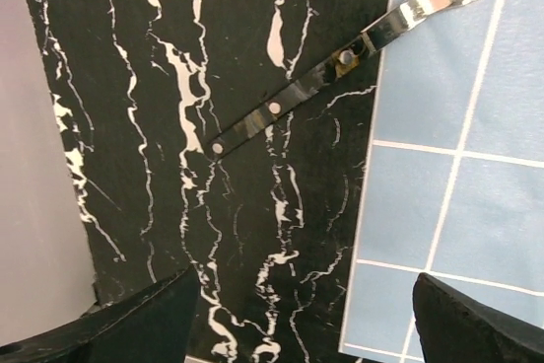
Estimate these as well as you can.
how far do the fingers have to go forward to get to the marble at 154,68 Approx. 5.1 in.
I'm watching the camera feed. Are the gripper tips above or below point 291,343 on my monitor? Above.
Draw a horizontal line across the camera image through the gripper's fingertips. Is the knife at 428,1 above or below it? Above.
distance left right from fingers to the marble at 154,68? 3.5 in left.
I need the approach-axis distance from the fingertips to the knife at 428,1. Approx. 4.2 in.
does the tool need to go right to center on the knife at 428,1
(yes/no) Yes.
